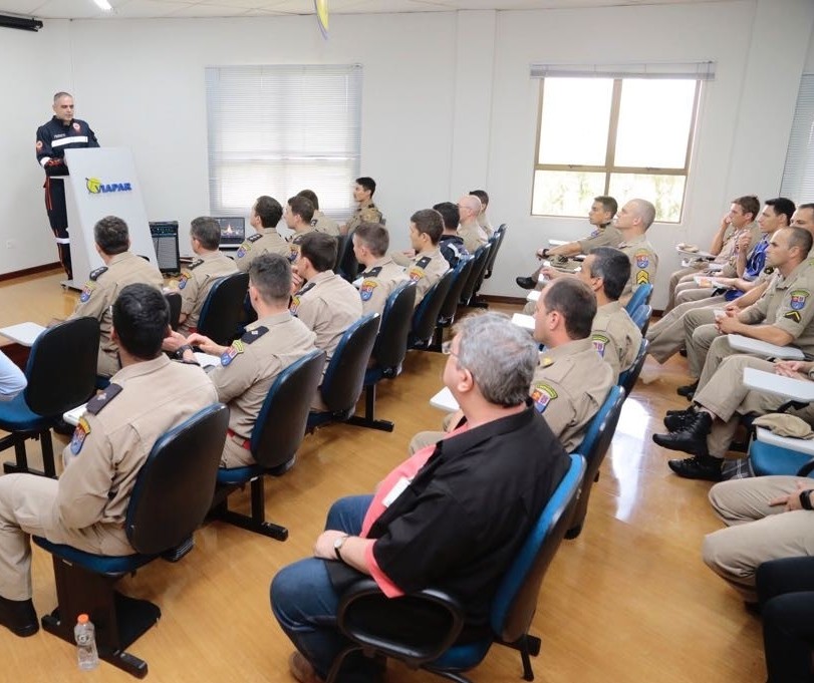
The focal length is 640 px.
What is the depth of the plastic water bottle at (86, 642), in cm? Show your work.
Opposite edges: (82, 614), (89, 670)
Real size ≈ 17.4 cm
Size in pixels = √((89 - 82)² + (670 - 614)²) = 56 px
Depth = focal length · real size / size in pixels = 640 · 17.4 / 56 = 198.9 cm
